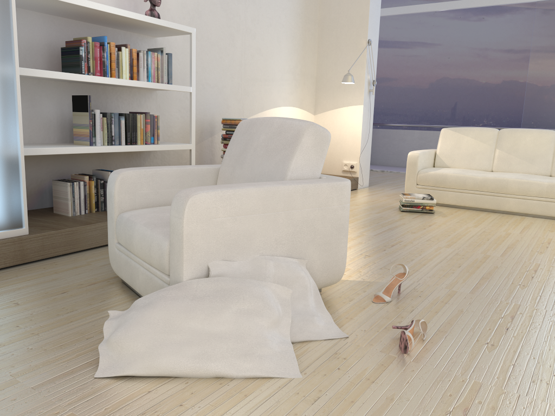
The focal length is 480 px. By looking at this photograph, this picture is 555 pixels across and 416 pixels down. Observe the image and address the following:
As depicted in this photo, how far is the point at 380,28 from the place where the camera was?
1222 cm

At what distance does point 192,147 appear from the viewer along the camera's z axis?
4024mm

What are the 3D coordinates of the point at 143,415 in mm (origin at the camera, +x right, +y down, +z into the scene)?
(-380, 589, 1367)

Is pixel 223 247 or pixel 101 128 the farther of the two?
pixel 101 128

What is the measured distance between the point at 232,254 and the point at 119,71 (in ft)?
6.98

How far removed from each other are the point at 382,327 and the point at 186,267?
2.81 feet

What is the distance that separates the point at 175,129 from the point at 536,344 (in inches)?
136

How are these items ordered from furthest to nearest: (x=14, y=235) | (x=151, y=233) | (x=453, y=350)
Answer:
1. (x=14, y=235)
2. (x=151, y=233)
3. (x=453, y=350)

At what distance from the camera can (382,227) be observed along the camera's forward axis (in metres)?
4.02

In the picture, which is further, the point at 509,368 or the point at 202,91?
the point at 202,91

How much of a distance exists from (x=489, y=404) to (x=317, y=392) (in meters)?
0.53

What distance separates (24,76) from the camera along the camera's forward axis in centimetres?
309

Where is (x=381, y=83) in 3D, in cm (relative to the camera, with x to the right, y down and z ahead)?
(271, -324, 1248)

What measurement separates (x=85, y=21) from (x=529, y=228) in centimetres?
397

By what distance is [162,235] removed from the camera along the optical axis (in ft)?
6.43

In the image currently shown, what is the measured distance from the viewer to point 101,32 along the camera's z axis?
3.69 metres

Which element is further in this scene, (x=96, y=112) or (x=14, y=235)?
(x=96, y=112)

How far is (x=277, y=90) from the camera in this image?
18.8ft

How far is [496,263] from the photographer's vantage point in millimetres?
3047

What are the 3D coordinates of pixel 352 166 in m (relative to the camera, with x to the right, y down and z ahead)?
(0.97, -0.54, 6.28)

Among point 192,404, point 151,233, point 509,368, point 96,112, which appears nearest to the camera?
point 192,404

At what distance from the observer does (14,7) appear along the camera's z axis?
8.17 feet

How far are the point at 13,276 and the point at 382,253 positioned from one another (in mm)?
2185
